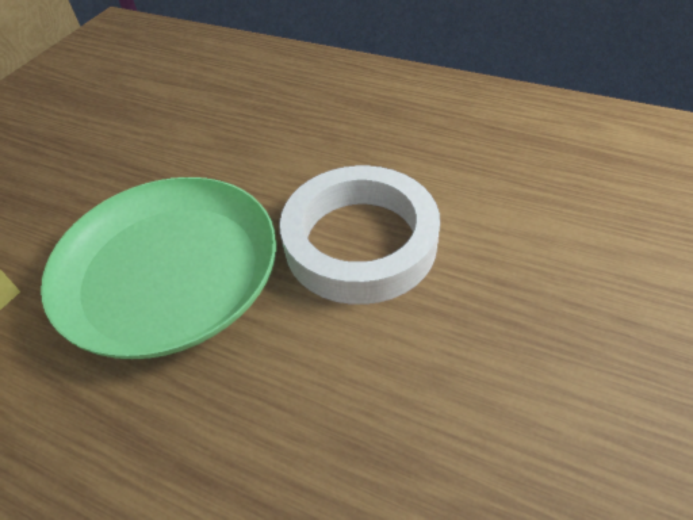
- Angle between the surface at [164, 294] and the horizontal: 0°
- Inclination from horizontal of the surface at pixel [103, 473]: 0°
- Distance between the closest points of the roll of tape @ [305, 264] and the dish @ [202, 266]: 0.004 m
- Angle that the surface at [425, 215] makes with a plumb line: 90°
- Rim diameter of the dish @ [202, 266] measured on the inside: 0.146 m
